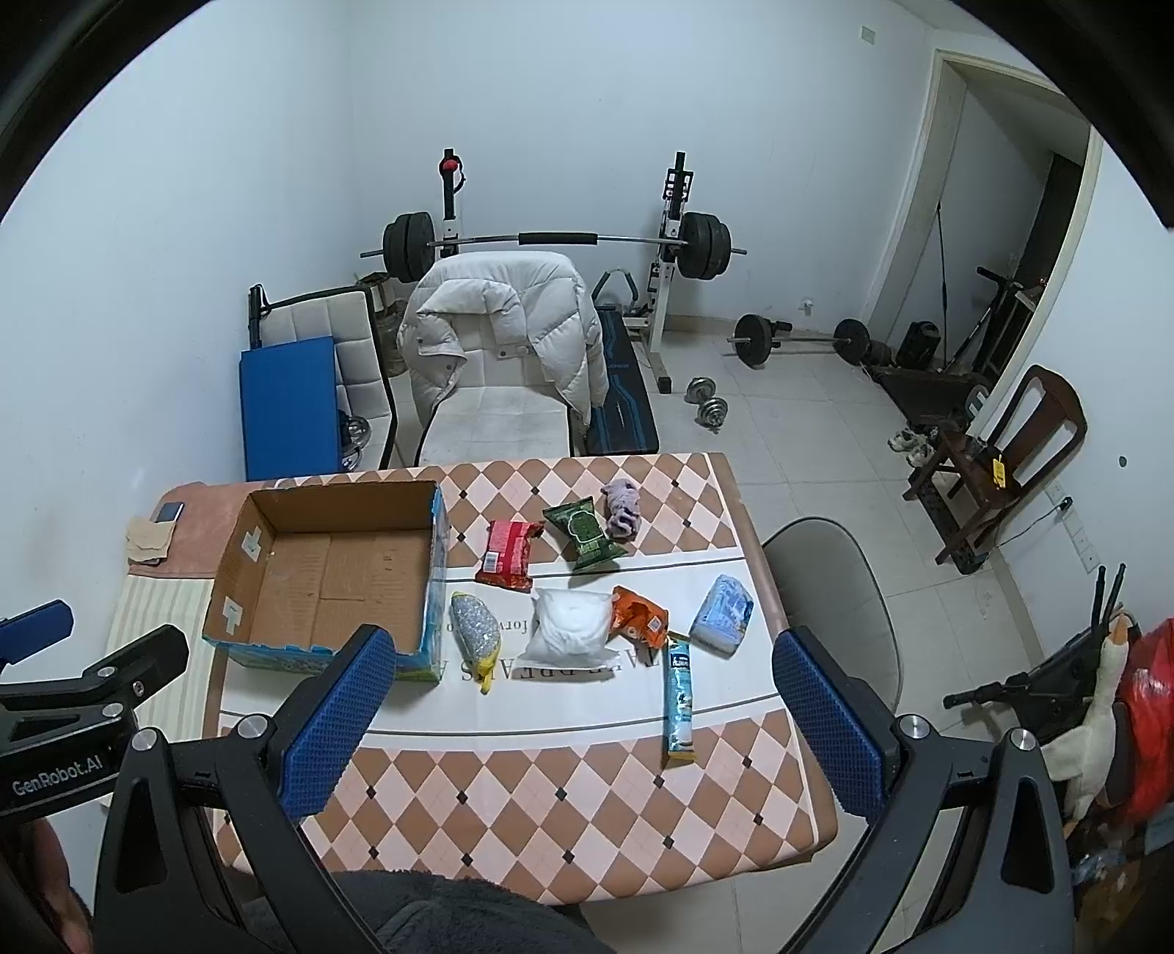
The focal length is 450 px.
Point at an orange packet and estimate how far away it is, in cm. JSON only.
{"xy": [638, 616], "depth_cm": 57.1}
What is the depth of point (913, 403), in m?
2.199
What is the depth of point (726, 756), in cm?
48.5
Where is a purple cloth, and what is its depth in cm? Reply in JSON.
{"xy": [622, 509], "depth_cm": 67.0}
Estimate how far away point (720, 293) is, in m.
2.313
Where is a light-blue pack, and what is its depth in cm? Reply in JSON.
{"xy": [723, 613], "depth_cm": 57.4}
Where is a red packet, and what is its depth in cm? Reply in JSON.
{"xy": [507, 553], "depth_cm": 62.9}
